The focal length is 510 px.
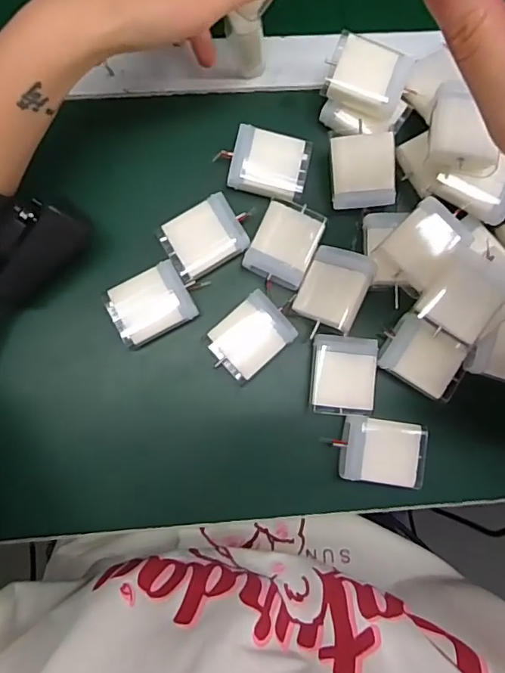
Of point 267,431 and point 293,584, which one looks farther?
point 267,431

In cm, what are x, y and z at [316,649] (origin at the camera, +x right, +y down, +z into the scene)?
(3.3, 16.4, 26.6)

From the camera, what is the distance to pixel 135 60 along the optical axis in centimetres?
35.9

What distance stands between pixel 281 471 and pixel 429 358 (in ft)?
0.41

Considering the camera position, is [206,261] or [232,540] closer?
[206,261]

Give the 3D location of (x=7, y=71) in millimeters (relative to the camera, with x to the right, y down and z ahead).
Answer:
(-119, -129, 247)

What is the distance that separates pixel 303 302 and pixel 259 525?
20.3cm

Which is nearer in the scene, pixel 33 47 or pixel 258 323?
pixel 33 47

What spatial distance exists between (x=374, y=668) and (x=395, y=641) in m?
0.02

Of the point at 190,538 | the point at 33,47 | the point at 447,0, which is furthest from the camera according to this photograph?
the point at 190,538

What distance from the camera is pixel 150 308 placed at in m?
0.33

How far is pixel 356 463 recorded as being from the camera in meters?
0.33

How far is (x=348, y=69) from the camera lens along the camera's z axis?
329 mm

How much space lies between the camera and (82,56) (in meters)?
0.25

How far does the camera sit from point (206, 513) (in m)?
0.35

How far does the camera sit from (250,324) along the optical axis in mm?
329

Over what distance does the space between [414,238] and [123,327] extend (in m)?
0.20

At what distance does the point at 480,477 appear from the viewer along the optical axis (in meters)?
0.36

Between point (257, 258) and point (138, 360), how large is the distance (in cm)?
10.4

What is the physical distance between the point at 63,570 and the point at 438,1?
0.45 meters

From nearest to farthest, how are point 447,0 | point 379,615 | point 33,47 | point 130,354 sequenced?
point 447,0, point 33,47, point 379,615, point 130,354

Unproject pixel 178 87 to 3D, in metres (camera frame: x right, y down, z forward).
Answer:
(-0.054, -0.179, 0.366)

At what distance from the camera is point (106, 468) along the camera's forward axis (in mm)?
337
